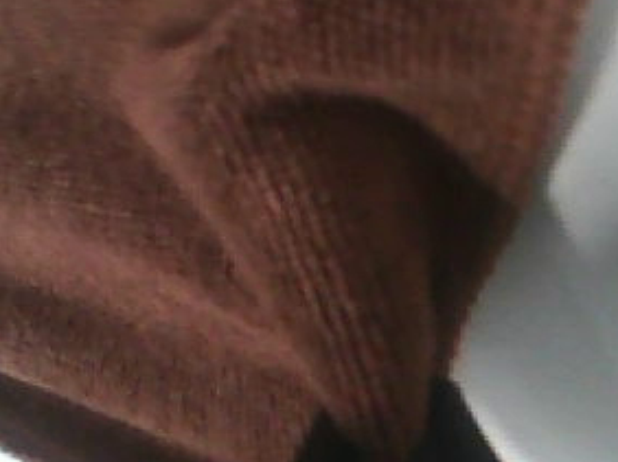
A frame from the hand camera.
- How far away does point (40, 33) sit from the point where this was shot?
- 17 centimetres
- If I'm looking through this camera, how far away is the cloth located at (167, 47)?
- 14 centimetres
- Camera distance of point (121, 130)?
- 16 centimetres
